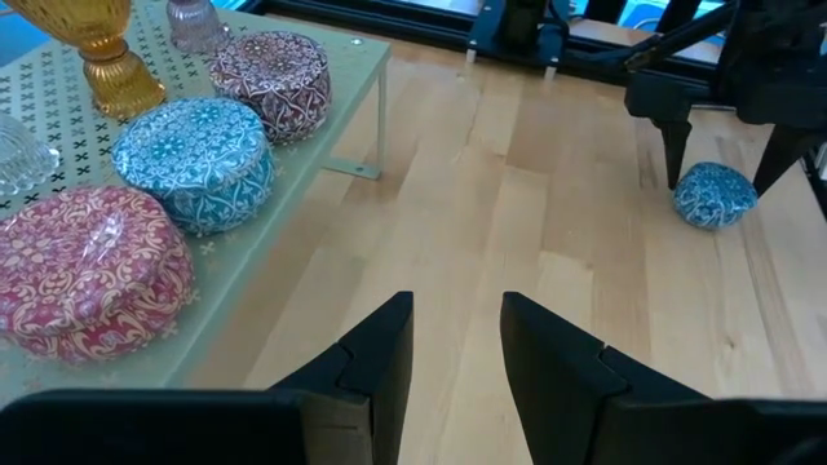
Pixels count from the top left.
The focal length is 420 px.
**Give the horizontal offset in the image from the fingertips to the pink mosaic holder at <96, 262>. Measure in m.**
Roughly 0.120 metres left.

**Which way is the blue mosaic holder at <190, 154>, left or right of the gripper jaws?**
Pretty sure it's left.

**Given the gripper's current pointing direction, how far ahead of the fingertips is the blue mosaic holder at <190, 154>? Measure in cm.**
Approx. 8.0 centimetres.

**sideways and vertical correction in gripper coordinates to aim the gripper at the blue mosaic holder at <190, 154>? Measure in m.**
It's 0.106 metres left and 0.028 metres up.

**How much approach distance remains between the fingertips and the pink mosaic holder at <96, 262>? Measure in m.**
Roughly 0.033 metres ahead of the tips.

